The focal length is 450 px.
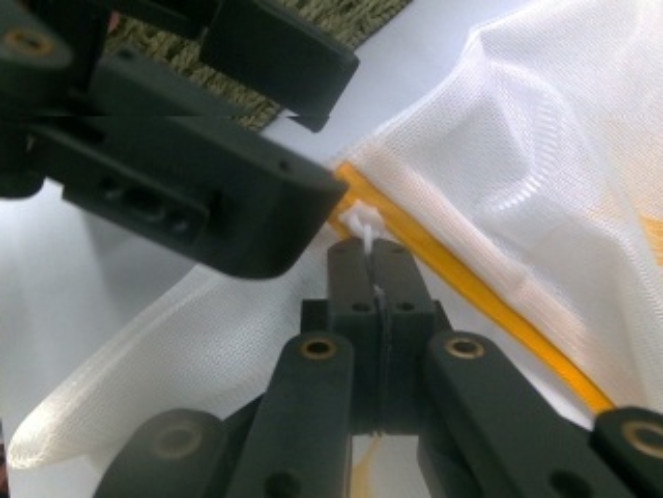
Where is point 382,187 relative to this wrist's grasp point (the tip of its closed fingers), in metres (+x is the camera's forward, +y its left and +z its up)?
(0.057, -0.011, 0.029)

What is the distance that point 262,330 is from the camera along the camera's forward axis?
0.553 ft

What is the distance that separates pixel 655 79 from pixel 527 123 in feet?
0.134

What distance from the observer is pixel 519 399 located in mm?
61

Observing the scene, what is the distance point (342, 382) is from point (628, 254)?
8.9cm

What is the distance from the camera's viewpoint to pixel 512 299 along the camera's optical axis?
0.404ft

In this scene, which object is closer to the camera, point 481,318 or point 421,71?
point 481,318

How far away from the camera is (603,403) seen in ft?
0.317

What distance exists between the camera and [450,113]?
16.8 centimetres

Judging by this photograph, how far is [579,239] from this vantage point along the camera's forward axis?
0.122 meters

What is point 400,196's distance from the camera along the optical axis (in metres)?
0.165

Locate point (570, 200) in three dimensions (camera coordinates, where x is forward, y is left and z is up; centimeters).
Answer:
(13.0, -6.9, 1.4)

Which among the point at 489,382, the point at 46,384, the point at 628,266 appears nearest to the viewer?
the point at 489,382

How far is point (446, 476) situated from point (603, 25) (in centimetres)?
16.5

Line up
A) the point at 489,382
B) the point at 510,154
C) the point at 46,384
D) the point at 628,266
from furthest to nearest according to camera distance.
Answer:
the point at 46,384 → the point at 510,154 → the point at 628,266 → the point at 489,382

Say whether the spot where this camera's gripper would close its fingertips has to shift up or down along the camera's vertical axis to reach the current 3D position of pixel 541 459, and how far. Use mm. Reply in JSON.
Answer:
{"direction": "down", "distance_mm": 18}

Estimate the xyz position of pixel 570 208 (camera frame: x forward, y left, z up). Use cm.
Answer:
(12.8, -6.8, 1.2)

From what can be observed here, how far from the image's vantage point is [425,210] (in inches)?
6.29

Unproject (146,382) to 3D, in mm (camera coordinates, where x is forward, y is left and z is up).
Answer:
(178, 74, -53)

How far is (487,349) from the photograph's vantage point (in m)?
0.074

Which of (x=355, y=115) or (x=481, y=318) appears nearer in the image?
(x=481, y=318)

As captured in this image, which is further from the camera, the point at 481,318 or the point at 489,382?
the point at 481,318

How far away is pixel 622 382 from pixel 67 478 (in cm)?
20.2

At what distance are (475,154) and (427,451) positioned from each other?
0.383 feet

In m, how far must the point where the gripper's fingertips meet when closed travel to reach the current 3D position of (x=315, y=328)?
0.026

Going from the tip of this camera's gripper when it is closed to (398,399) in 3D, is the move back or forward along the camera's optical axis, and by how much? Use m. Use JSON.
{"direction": "back", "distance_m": 0.029}

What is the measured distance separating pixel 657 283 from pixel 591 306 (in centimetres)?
1.5
